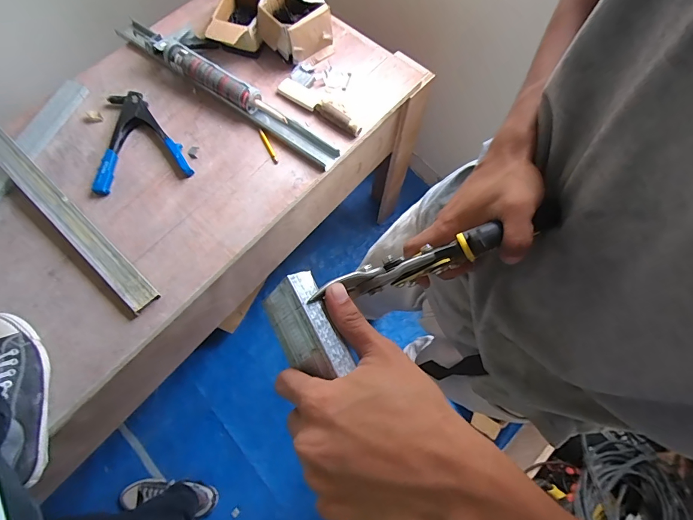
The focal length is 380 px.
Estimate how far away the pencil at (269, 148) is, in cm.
80.6
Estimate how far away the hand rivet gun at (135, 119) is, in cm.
81.0
